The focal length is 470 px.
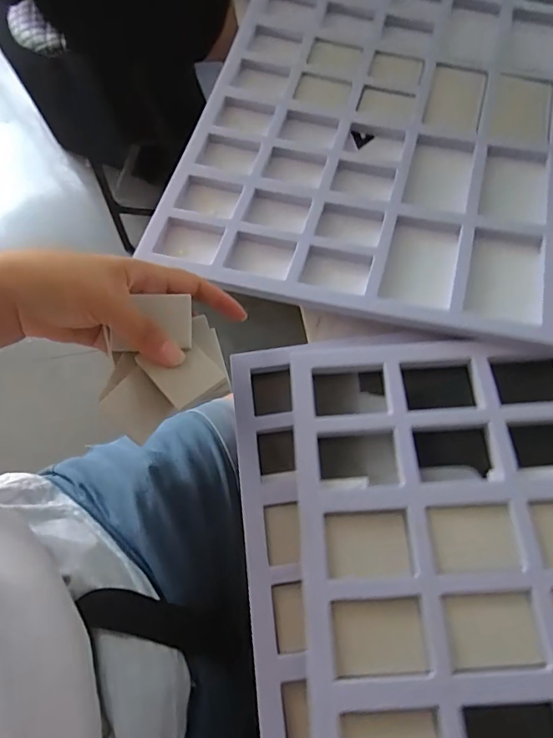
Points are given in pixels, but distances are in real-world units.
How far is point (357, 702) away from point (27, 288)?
30.3cm

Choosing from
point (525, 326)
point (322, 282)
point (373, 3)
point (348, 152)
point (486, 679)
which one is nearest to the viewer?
point (486, 679)

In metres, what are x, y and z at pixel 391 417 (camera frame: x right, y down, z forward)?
(0.080, 0.034, 0.327)

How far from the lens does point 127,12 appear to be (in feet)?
3.326

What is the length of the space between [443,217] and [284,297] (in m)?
0.156

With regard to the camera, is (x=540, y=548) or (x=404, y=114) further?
(x=404, y=114)

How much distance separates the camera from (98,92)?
1.279m

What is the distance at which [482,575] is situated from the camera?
28.1 centimetres

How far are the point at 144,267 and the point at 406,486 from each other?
22.8 cm

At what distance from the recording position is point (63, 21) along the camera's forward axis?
105.3cm

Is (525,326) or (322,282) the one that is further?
(322,282)

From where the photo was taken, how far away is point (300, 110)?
0.461 m

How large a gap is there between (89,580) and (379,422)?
214 mm

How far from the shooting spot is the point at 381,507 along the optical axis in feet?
0.987

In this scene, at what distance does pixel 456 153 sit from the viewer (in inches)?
17.05

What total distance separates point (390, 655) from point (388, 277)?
0.846ft

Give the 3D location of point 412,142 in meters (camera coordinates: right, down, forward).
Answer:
(0.131, -0.218, 0.443)

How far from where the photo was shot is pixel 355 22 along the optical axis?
49.6cm

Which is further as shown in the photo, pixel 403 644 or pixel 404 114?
pixel 404 114

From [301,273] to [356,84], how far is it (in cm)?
23.1

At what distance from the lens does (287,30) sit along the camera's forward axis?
19.44 inches

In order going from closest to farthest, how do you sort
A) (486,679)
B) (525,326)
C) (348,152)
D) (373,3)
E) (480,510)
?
(486,679), (480,510), (525,326), (348,152), (373,3)

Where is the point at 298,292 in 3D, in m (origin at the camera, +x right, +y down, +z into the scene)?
(0.018, -0.061, 0.376)
